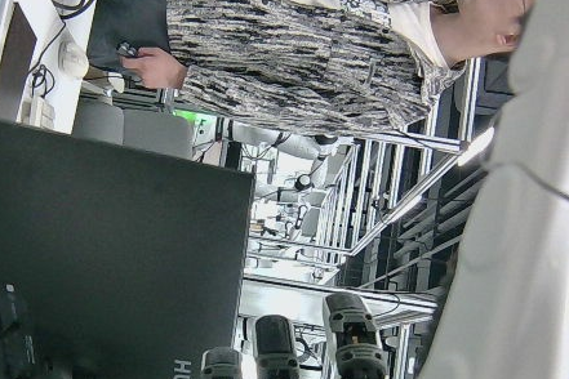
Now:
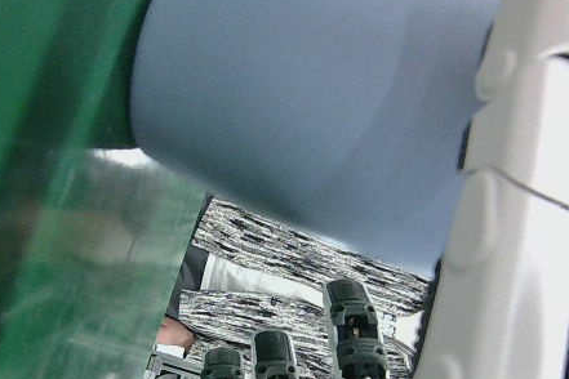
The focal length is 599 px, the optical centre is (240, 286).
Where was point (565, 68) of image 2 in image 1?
moved
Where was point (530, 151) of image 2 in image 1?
moved
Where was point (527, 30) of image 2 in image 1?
moved
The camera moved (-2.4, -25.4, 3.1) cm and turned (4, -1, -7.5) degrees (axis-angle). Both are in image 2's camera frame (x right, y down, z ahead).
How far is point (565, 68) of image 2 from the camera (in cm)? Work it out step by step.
In image 1: it moved, so can't triangulate
Depth ≈ 7.8 cm
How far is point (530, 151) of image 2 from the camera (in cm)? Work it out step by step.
In image 1: it moved, so can't triangulate
Depth ≈ 7.5 cm
